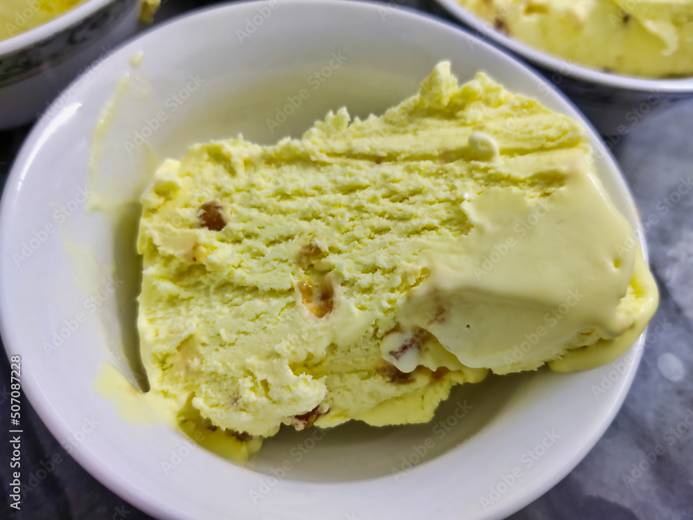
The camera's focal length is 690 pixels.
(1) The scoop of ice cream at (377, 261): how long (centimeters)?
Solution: 8.0 cm
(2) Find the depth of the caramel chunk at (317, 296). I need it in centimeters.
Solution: 11.4 cm
